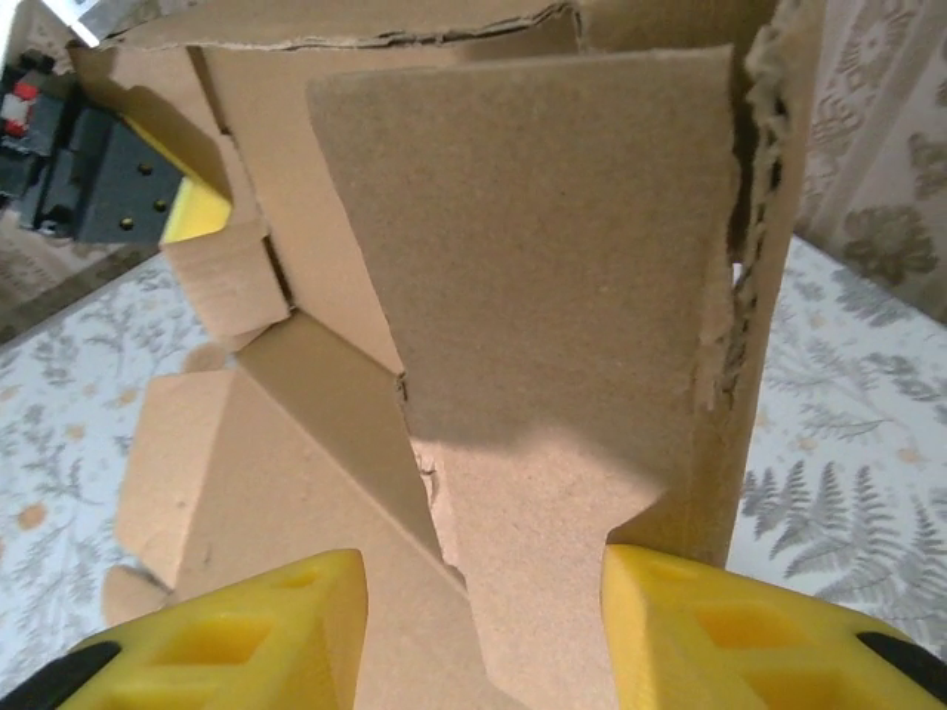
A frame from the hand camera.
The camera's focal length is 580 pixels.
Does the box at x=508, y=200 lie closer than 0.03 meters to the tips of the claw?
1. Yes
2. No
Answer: 2
